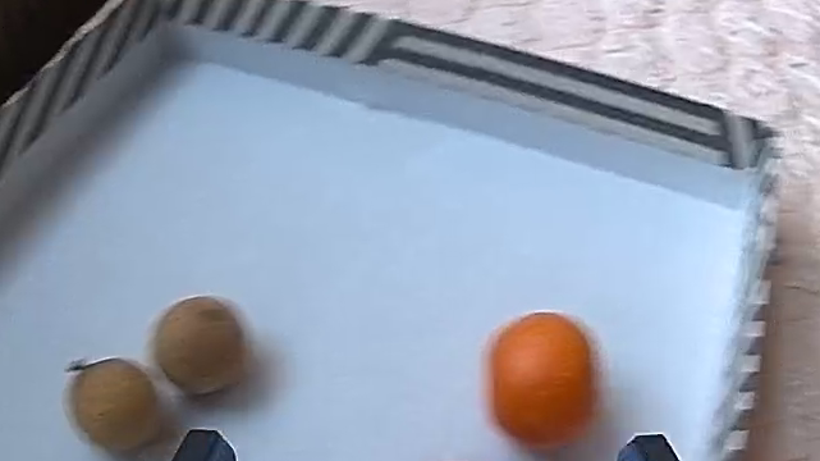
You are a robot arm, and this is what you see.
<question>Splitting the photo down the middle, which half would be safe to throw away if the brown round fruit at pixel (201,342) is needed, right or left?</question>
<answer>right</answer>
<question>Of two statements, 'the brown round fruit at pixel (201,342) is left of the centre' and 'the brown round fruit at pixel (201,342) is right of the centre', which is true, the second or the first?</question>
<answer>the first</answer>
